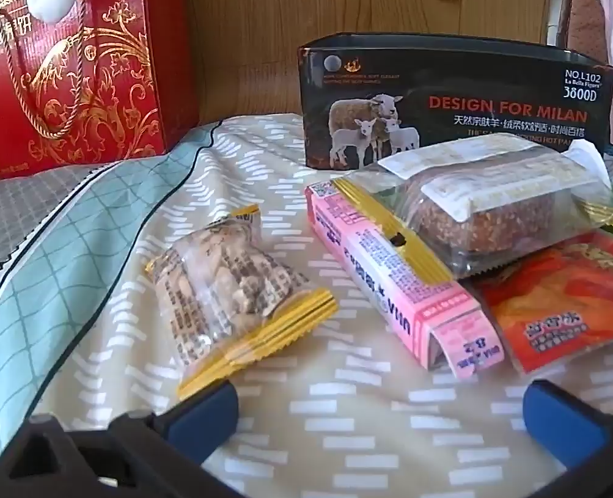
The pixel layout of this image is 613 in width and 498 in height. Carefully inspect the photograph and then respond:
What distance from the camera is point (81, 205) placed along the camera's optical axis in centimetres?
28.8

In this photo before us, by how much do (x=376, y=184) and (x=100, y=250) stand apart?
0.154 meters

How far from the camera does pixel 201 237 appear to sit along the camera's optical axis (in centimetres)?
19.3

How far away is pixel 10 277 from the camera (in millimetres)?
222

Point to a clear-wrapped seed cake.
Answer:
(489,203)

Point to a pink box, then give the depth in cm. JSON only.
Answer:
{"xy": [403, 276], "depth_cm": 16.3}

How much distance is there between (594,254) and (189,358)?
165 millimetres

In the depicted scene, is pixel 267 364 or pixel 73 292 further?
pixel 73 292

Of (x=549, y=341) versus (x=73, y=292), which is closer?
(x=549, y=341)

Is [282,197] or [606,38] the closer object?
[282,197]

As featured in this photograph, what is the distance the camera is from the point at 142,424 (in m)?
0.088

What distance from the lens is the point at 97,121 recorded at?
0.364 metres

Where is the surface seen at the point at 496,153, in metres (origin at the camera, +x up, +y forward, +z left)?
(0.044, 0.189, -0.084)

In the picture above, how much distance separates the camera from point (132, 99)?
0.354 m

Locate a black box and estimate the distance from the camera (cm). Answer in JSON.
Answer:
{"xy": [455, 105], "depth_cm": 25.8}

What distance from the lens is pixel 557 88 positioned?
0.233 m

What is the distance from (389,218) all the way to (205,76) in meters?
0.336

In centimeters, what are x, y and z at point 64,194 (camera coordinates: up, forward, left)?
(4.3, 30.7, 18.4)

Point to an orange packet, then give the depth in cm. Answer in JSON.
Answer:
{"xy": [583, 307], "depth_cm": 13.0}

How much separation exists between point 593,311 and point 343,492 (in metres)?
0.099

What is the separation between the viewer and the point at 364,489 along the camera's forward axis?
0.389ft

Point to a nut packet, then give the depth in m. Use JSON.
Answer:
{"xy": [238, 288], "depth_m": 0.168}
